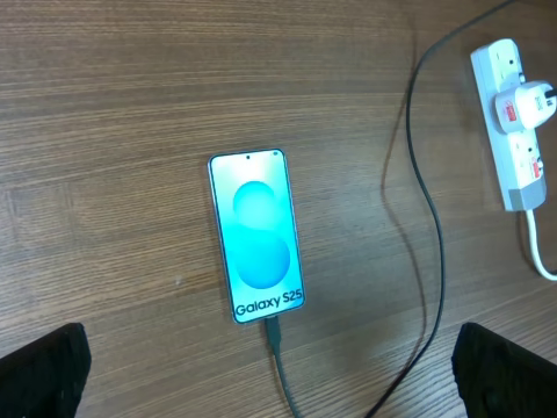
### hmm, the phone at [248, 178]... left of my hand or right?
left

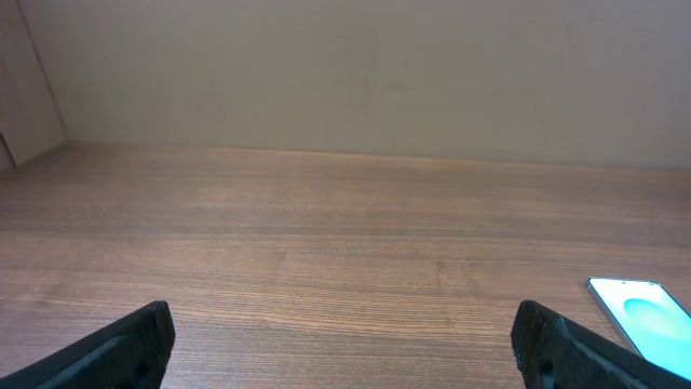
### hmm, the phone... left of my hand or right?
right

